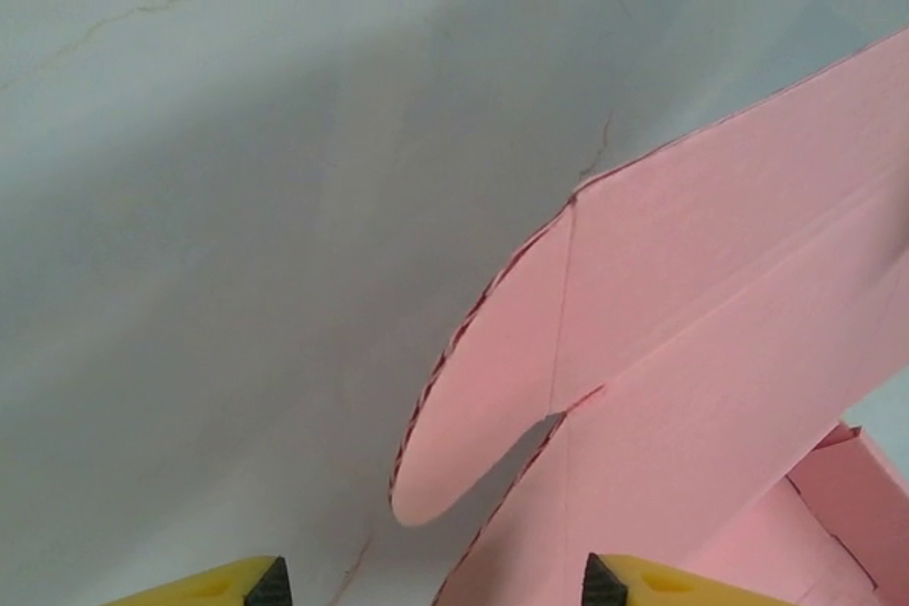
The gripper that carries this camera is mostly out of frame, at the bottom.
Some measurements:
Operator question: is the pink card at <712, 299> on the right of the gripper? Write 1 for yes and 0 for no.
1

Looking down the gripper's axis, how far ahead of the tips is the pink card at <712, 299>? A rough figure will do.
0.03 m

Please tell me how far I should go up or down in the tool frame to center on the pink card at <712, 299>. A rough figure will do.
0.04 m up

